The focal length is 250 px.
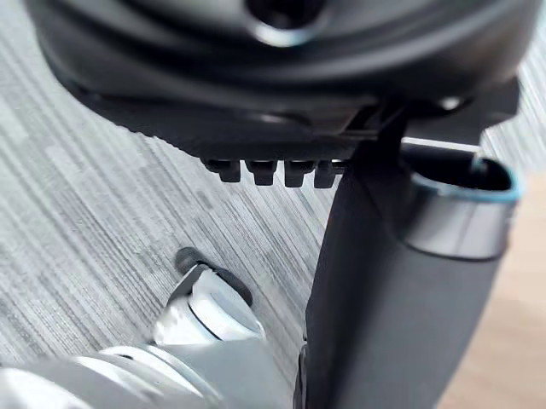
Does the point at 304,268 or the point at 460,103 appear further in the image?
the point at 304,268

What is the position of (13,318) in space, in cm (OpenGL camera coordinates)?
(-46.8, -17.5, -42.8)

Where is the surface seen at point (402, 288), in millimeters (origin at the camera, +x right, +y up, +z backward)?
(19, -11, -41)

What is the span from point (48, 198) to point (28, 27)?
341 millimetres

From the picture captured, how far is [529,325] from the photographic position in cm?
29.4

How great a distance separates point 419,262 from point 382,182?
1.4 cm

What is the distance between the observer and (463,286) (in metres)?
0.039

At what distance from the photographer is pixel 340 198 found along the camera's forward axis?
2.29 inches

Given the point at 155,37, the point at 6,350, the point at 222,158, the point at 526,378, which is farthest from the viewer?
the point at 6,350

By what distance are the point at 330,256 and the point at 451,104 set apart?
1.40 inches

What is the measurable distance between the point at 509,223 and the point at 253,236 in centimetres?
57.4

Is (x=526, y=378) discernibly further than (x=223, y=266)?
No

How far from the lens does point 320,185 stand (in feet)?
0.367

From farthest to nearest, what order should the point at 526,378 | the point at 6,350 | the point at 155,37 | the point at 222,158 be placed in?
the point at 6,350, the point at 526,378, the point at 222,158, the point at 155,37

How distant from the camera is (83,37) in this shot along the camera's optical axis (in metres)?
0.036

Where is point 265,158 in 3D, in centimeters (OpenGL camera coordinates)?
(-0.5, 1.6, -7.0)

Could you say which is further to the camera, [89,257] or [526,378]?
[89,257]

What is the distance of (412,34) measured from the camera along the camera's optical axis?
34mm

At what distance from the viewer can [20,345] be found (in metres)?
0.428

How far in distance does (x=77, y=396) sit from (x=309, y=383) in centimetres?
17.3

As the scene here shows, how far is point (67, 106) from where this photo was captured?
48.6 centimetres

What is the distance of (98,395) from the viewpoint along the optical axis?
0.155 m

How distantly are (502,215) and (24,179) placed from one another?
65.2 centimetres
